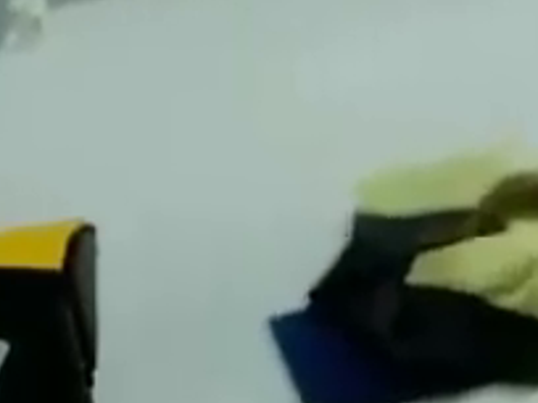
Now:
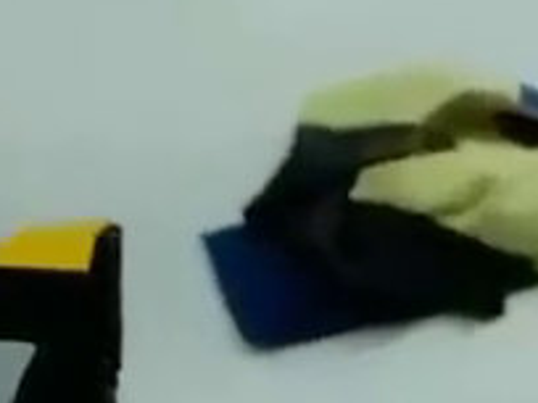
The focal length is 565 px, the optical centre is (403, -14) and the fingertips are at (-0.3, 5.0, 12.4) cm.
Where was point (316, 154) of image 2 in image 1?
[373, 240]
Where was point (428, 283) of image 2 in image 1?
[482, 354]
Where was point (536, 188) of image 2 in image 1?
out of view
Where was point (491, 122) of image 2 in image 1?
out of view
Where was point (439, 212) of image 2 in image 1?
[490, 292]
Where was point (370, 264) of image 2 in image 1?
[427, 341]
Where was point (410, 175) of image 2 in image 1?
[462, 258]
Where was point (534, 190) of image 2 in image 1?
out of view
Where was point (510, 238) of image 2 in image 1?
out of view
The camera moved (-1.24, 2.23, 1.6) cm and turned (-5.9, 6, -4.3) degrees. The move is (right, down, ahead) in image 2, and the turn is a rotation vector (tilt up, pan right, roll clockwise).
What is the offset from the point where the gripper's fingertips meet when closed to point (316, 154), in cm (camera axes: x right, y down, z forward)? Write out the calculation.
Match in image 1: (373, 240)
Lens distortion: too large to triangulate
Depth ≈ 31.2 cm
Right of the camera ≈ -5.0 cm
Down from the camera ≈ 9.7 cm
From the fingertips = (right, down, depth) - fingertips = (-5.0, 9.7, 31.2) - (-0.3, 5.0, 12.4) = (-4.7, 4.7, 18.8) cm
Between the fingers? no
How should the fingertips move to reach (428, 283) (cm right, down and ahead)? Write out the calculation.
Match in image 1: (482, 354)
Lens distortion: too large to triangulate
Depth ≈ 25.2 cm
Right of the camera ≈ 1.2 cm
Down from the camera ≈ 14.7 cm
From the fingertips = (right, down, depth) - fingertips = (1.2, 14.7, 25.2) - (-0.3, 5.0, 12.4) = (1.5, 9.7, 12.8) cm
Between the fingers? no
